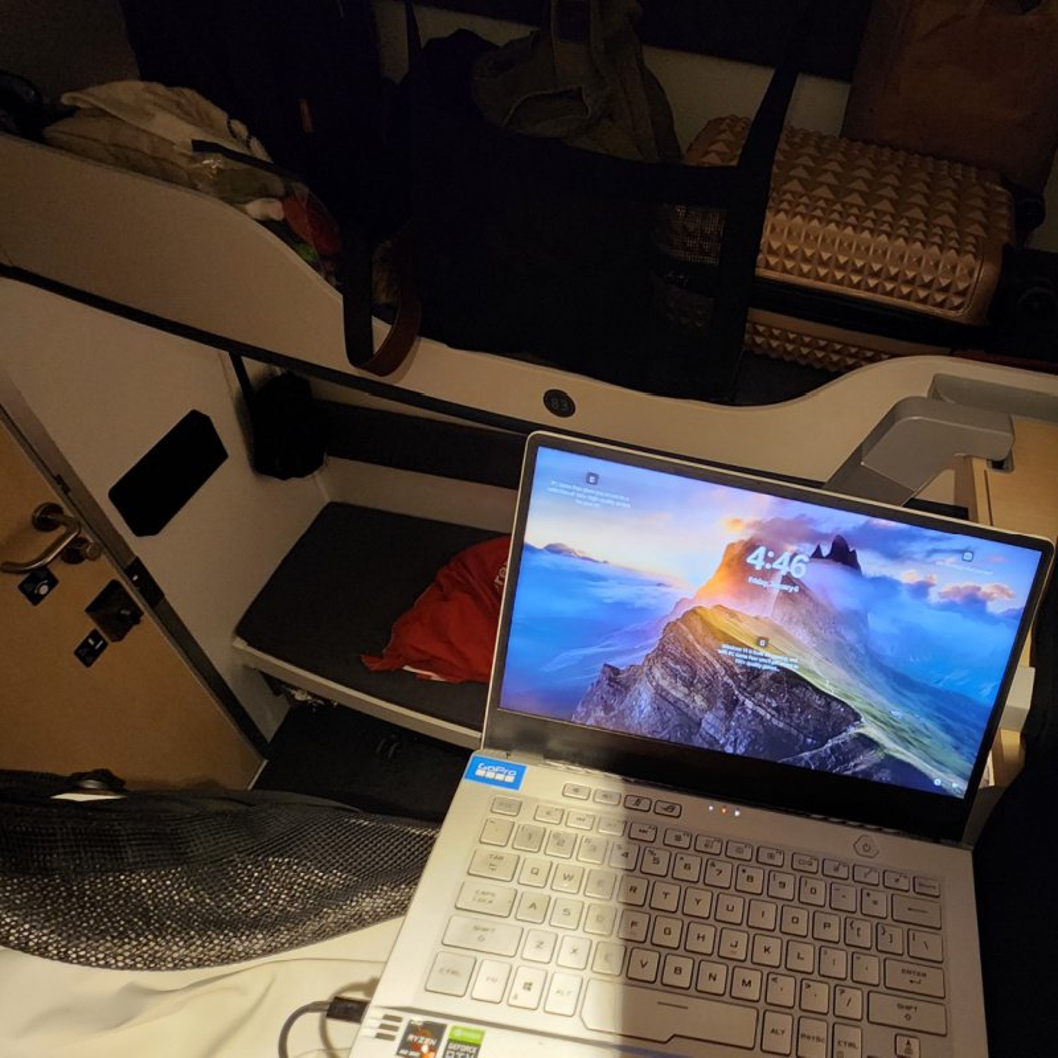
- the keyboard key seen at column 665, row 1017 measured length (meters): 0.100
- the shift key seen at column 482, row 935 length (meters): 0.044
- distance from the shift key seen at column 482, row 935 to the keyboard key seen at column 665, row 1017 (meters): 0.116
